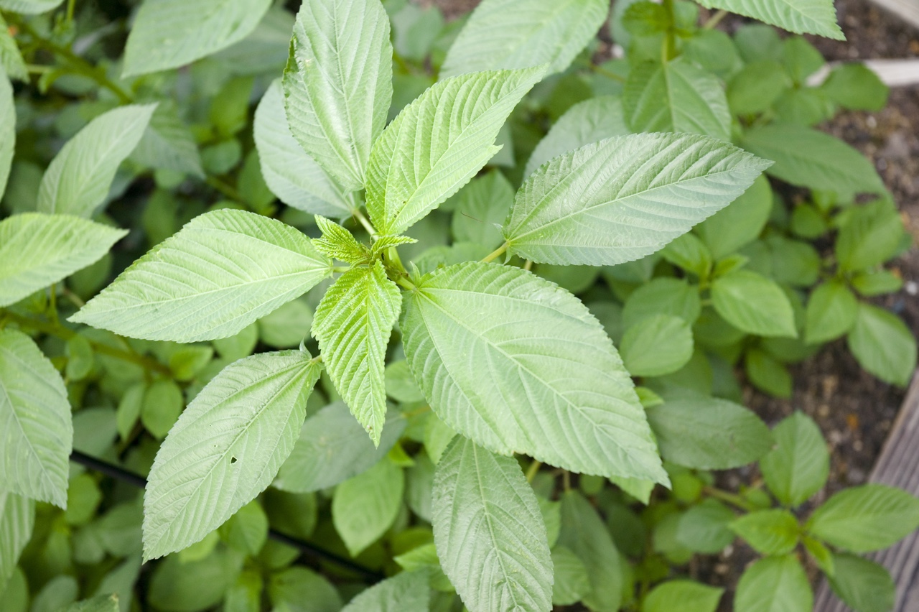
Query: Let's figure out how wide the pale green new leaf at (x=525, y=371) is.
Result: 7.6 cm
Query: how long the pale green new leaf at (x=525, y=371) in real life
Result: 13.5 cm
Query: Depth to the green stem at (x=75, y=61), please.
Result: 59.7 cm
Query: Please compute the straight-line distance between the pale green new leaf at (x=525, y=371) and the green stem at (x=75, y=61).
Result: 46.1 cm
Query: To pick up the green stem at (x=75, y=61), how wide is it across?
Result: 0.9 cm
